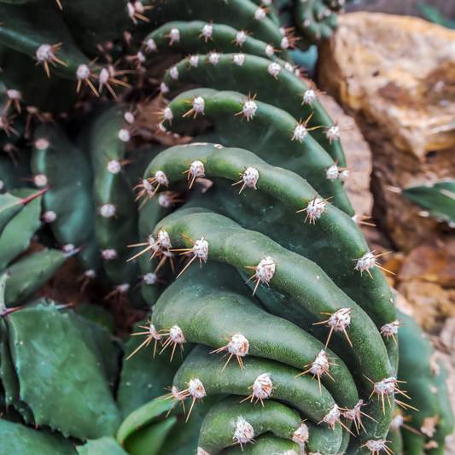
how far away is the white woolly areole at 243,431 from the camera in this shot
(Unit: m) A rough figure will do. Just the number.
0.22

